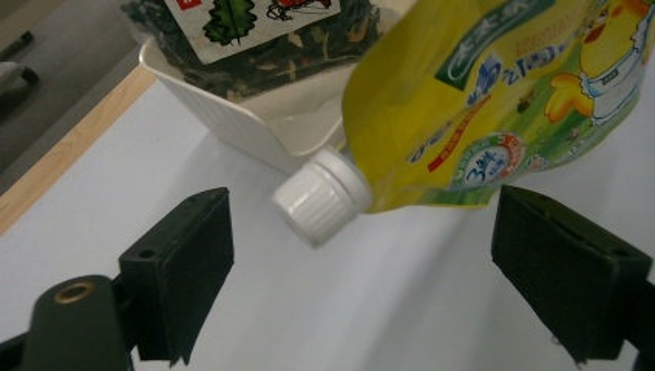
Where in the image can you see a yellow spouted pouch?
(495, 99)

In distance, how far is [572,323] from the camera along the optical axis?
2.74 inches

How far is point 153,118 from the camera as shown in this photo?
330 millimetres

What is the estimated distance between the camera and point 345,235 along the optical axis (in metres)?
0.24

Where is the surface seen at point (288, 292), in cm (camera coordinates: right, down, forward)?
(-2.7, 7.3, 22.9)

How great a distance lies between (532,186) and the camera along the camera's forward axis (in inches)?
9.23

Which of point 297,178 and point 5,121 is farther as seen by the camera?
point 5,121

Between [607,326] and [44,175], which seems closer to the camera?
[607,326]

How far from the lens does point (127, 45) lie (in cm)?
142.2

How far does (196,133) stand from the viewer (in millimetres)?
311

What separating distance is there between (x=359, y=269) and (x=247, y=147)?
127 millimetres

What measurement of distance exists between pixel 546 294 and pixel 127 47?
1.73 metres

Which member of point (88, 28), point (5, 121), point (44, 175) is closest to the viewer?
point (44, 175)

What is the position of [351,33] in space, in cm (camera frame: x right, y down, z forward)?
(1.7, -11.0, 24.2)

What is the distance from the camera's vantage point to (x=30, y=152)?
1216 millimetres

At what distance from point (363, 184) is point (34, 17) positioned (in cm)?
140.2

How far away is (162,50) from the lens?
0.22 metres

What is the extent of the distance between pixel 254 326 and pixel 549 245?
195mm
